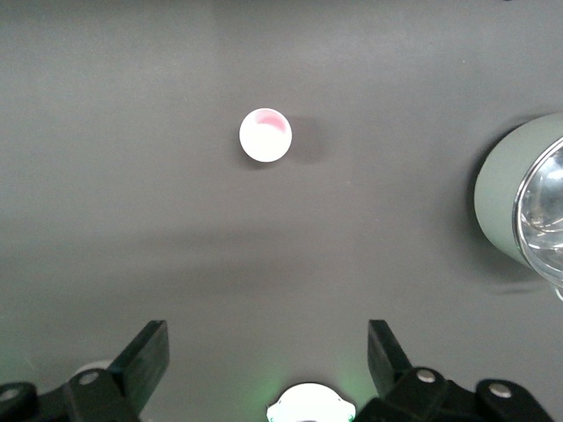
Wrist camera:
Which direction must the grey-green pot at pixel (506, 206) be moved, horizontally, to be centred in the photograph?
a) left
b) right
a) left
Select right or left: where is the pink cup relative to the grey-green pot at pixel (506, 206) in the photo?
a) right
b) left
b) left
Looking at the picture, is the grey-green pot at pixel (506, 206) down or up from the pink cup? Just say which.
a) up
b) down
b) down
Is the pink cup too wide to fit between gripper fingers that open to 170 mm?
a) Yes
b) No
b) No
